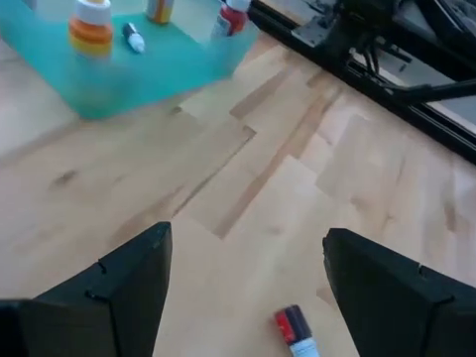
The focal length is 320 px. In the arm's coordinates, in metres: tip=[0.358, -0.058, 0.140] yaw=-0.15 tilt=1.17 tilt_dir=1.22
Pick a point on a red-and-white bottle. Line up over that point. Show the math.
Red-and-white bottle: pixel (296, 332)
Spot straight below the gripper: (147, 353)
Gap right in the image ~ 0.097 m
Gap up in the image ~ 0.019 m
Image right, in the arm's axes = (cos(yaw), sin(yaw)) = (cos(-0.15), sin(-0.15)) = (0.989, -0.149)
Image up, in the arm's axes = (-sin(yaw), cos(yaw)) = (0.149, 0.989)
Move = gap right * image right + gap up * image up = 0.097 * (0.989, -0.149) + 0.019 * (0.149, 0.989) = (0.099, 0.004) m
Target = tip + move = (0.358, -0.058) + (0.099, 0.004) = (0.457, -0.054) m
Distance to move = sqrt(0.099**2 + 0.004**2) = 0.099 m
Lined up to begin with (within 0.02 m)? 0.099 >= 0.02, so no
